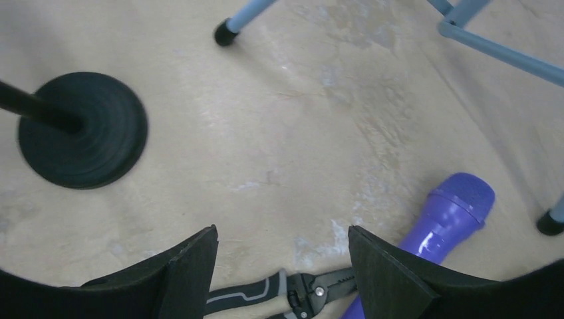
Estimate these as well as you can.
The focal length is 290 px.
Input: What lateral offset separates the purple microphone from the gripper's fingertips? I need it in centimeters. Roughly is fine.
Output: 14 to the right
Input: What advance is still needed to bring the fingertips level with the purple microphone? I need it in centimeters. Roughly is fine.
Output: 7
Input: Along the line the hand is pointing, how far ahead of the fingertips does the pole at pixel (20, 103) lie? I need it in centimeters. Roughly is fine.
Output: 9
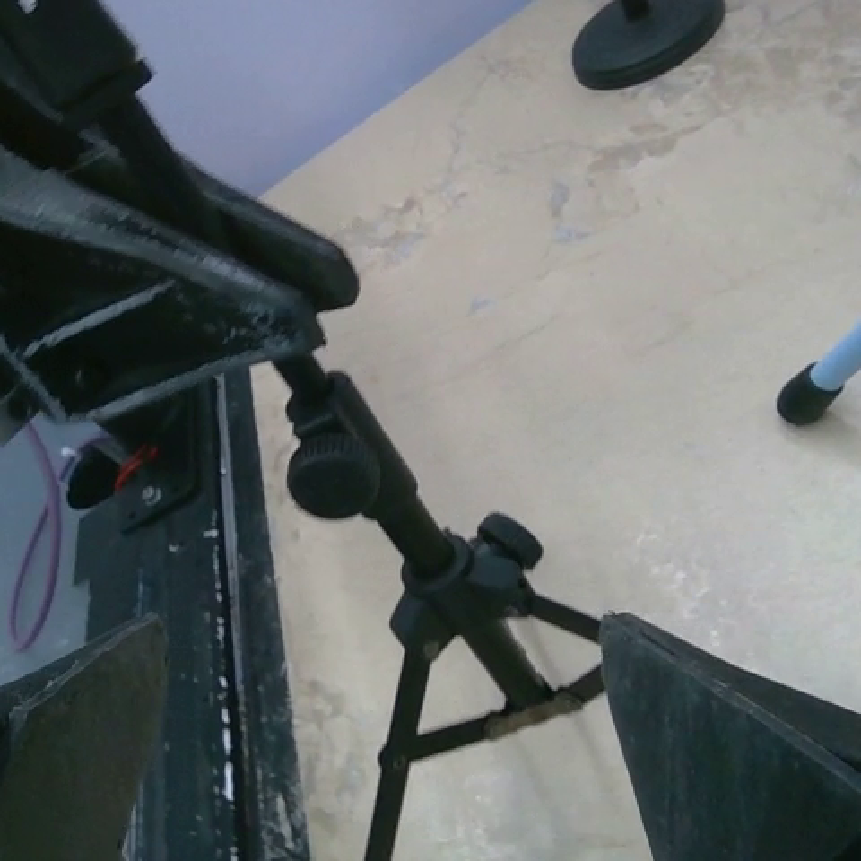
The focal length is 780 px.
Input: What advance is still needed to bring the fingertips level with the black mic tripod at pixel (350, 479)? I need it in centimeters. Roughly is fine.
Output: 5
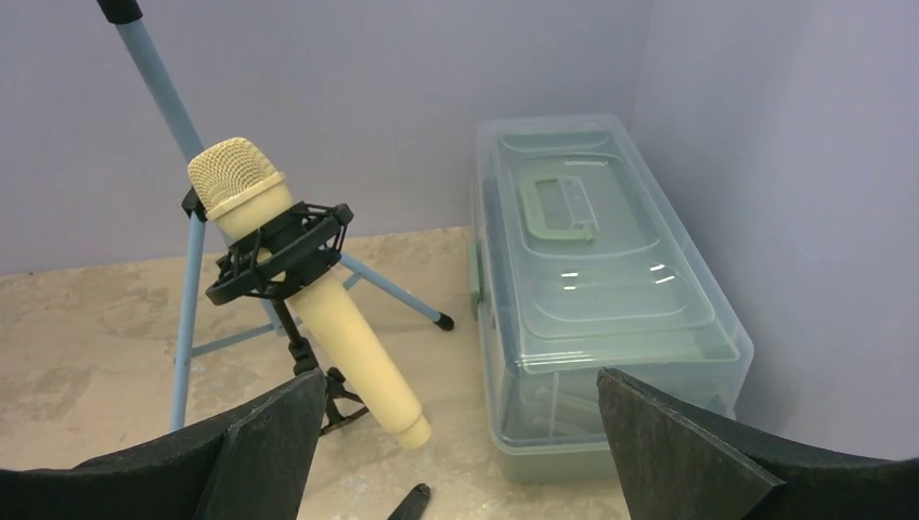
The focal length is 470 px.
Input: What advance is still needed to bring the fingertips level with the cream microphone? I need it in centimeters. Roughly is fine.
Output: 14
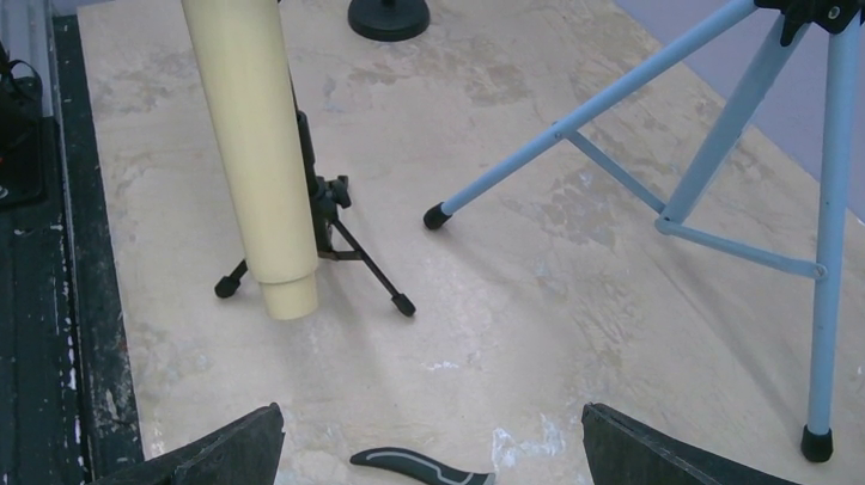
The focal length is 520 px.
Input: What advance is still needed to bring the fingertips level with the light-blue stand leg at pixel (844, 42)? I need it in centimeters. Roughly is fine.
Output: 22
